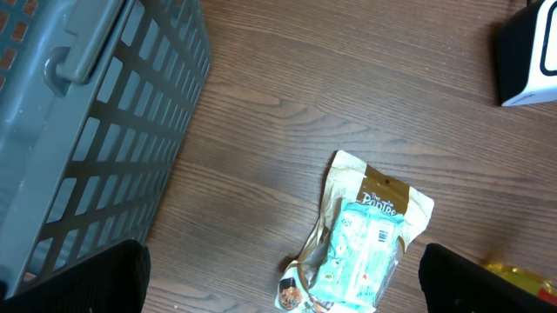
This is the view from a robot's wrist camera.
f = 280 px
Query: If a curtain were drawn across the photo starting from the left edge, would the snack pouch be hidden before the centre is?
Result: no
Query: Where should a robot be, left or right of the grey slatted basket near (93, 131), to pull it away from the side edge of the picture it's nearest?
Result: right
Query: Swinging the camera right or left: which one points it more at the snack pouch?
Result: right
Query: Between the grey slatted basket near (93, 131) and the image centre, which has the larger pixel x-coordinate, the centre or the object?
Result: the centre
